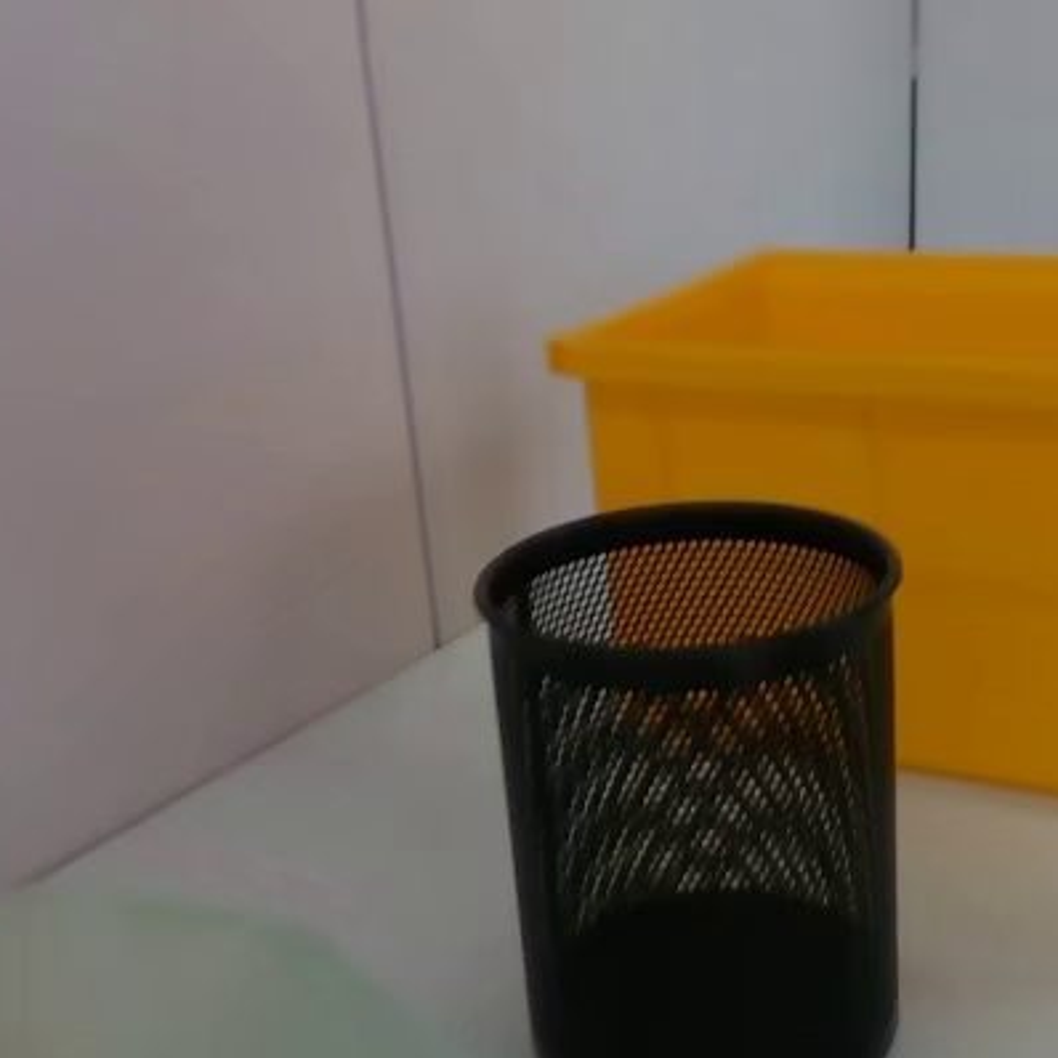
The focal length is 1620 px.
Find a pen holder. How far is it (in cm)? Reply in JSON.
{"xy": [695, 812], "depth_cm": 29.2}
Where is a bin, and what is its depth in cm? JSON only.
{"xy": [1024, 509], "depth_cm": 39.6}
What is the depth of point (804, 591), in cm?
34.5
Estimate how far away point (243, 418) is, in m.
0.463
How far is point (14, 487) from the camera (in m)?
0.402
